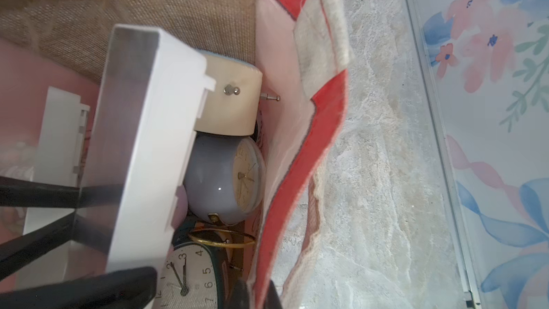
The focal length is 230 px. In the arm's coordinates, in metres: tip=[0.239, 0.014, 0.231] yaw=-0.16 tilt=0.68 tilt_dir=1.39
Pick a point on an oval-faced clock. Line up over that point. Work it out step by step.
Oval-faced clock: at (190, 297)
Spot straight below the gripper: (264, 292)
Gap right in the picture ≈ -0.065 m
Gap up in the picture ≈ -0.040 m
Picture right, in the arm's axes = (cos(yaw), sin(yaw)) = (cos(-0.16), sin(-0.16)) = (0.987, -0.159)
Picture up, in the arm's axes = (-sin(yaw), cos(yaw)) = (0.159, 0.987)
Move = gap right × picture right + gap up × picture up = -0.065 × (0.987, -0.159) + (-0.040) × (0.159, 0.987) = (-0.071, -0.029) m
Goal = tip + move = (0.239, 0.014) + (-0.071, -0.029) = (0.168, -0.015) m
Distance to move = √((-0.071)² + (-0.029)²) = 0.077 m
Lined up before moving (within 0.02 m)? 0.077 ≥ 0.02, so no
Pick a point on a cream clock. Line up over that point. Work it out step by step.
Cream clock: at (233, 95)
Spot straight below the gripper: (264, 292)
Gap right in the picture ≈ -0.023 m
Gap up in the picture ≈ 0.110 m
Picture right, in the arm's axes = (cos(yaw), sin(yaw)) = (cos(-0.16), sin(-0.16)) = (0.987, -0.159)
Picture up, in the arm's axes = (-sin(yaw), cos(yaw)) = (0.159, 0.987)
Move = gap right × picture right + gap up × picture up = -0.023 × (0.987, -0.159) + 0.110 × (0.159, 0.987) = (-0.005, 0.112) m
Goal = tip + move = (0.239, 0.014) + (-0.005, 0.112) = (0.234, 0.126) m
Distance to move = √((-0.005)² + 0.112²) = 0.112 m
Lined up before moving (within 0.02 m)? 0.112 ≥ 0.02, so no
